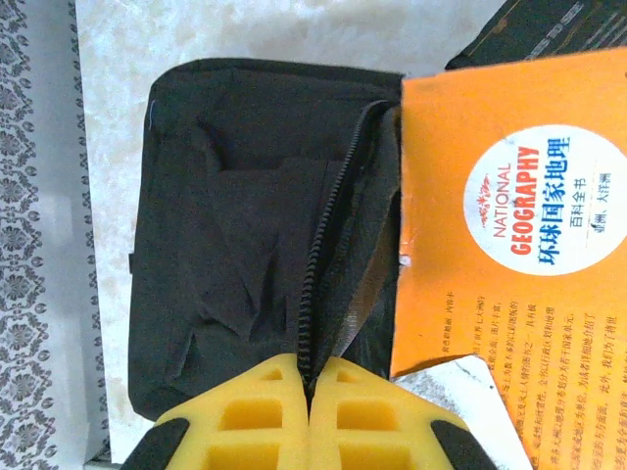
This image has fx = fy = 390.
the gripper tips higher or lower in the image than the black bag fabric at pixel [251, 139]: lower
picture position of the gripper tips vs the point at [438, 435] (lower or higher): higher
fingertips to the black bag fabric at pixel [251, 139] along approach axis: 22.9 centimetres
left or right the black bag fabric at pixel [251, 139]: left
